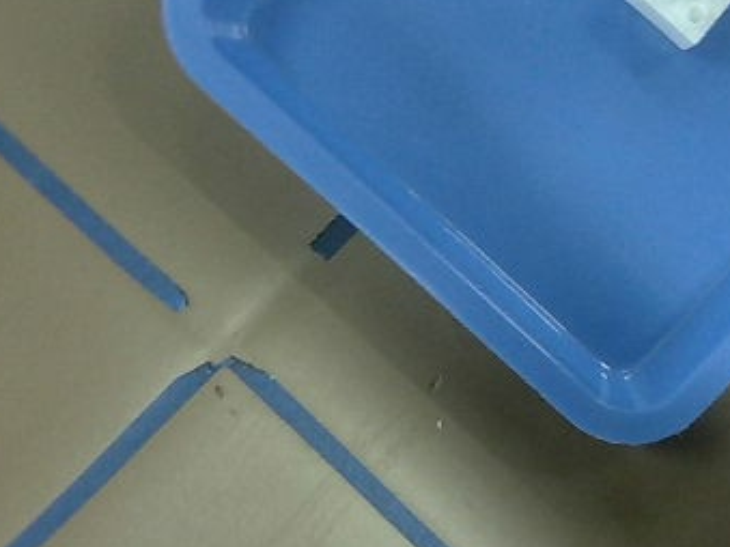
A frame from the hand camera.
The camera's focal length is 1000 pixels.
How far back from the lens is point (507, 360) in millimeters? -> 386
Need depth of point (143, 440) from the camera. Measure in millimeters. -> 439
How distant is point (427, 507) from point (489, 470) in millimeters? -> 32
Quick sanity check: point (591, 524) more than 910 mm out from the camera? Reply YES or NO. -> NO
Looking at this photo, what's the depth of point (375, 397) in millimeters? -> 429
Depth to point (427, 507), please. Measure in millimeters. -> 433
